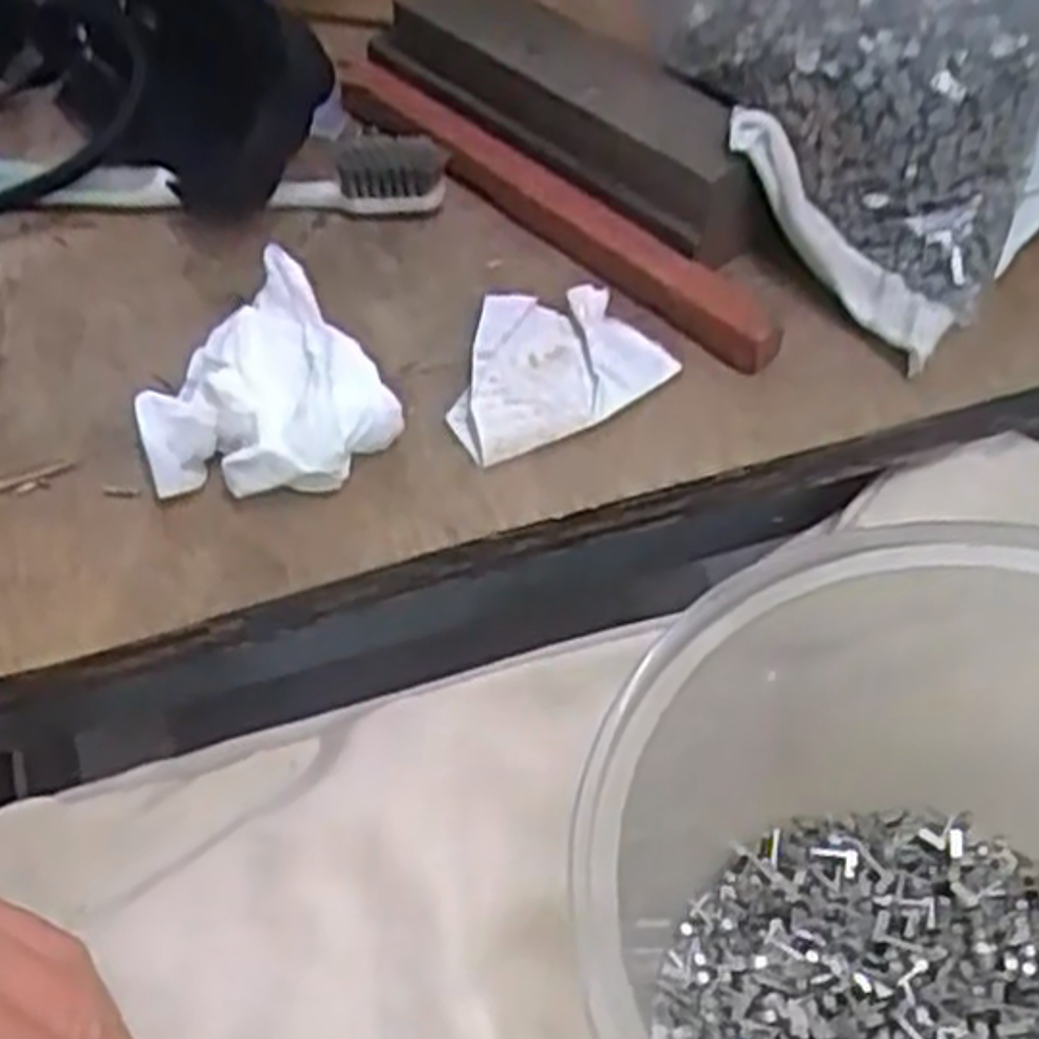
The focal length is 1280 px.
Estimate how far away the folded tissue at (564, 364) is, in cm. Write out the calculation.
Edges: (448, 428), (661, 345)
Actual span ≈ 5.3 cm
Apparent span = √((661 − 448)² + (428 − 345)²) = 229 px
Depth = focal length × actual span / apparent span = 1280 × 5.3 / 229 = 29.6 cm
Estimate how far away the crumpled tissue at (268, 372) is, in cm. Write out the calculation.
Edges: (157, 497), (347, 334)
Actual span ≈ 5.5 cm
Apparent span = √((347 − 157)² + (497 − 334)²) = 250 px
Depth = focal length × actual span / apparent span = 1280 × 5.5 / 250 = 28.2 cm
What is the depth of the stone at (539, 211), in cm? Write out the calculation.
Edges: (344, 63), (777, 353)
Actual span ≈ 13.2 cm
Apparent span = √((777 − 344)² + (353 − 63)²) = 521 px
Depth = focal length × actual span / apparent span = 1280 × 13.2 / 521 = 32.4 cm
